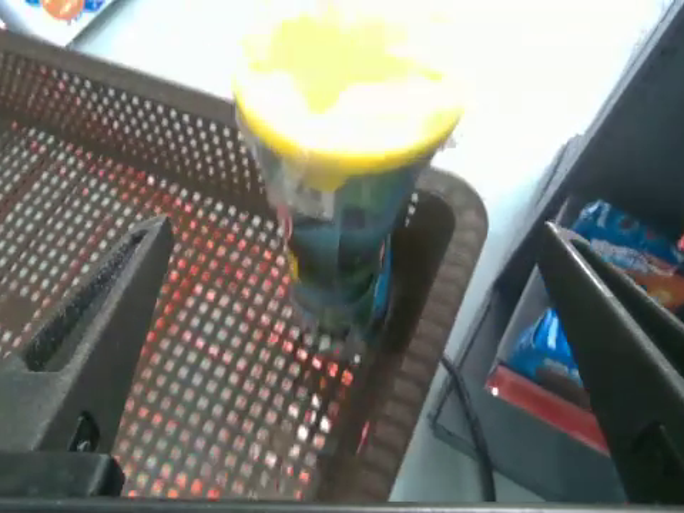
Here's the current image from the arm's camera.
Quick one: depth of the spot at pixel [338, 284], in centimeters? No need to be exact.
roughly 18 cm
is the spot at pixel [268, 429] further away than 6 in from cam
yes
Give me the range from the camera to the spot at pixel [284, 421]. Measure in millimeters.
roughly 298 mm
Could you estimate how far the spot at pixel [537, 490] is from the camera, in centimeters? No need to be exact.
roughly 86 cm
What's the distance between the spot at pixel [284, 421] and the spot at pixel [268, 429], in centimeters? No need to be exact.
roughly 1 cm
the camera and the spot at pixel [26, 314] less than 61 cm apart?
yes
